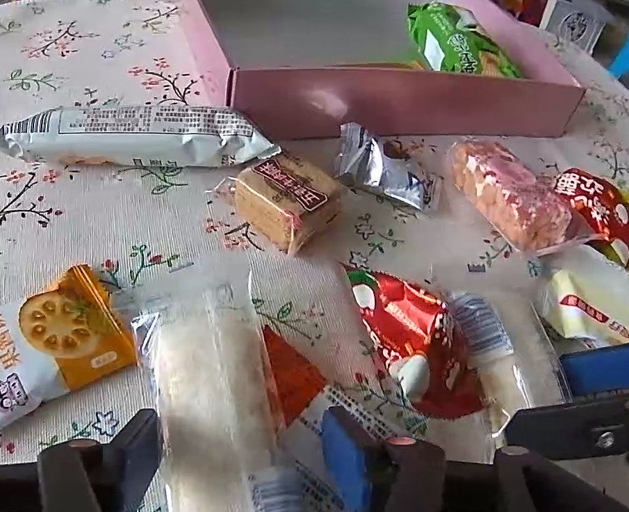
How far away from the viewer does the spot at pixel 557,9 sit in cm?
~119.0 cm.
Give the depth of the spot at pixel 614,69 relative to the camera. I need it in cm.
~120.9 cm.
What distance is the spot at pixel 390,179 from the camera at in cm?
~25.3 cm.
Give the depth of the spot at pixel 3,266 relative to the camera. I need it in cm.
~19.0 cm.
Which is more close to camera, the spot at pixel 407,130 or the spot at pixel 238,69?
The spot at pixel 238,69.
Tell me the distance from the viewpoint to the spot at pixel 476,333. I need it in cm.
~19.2 cm.
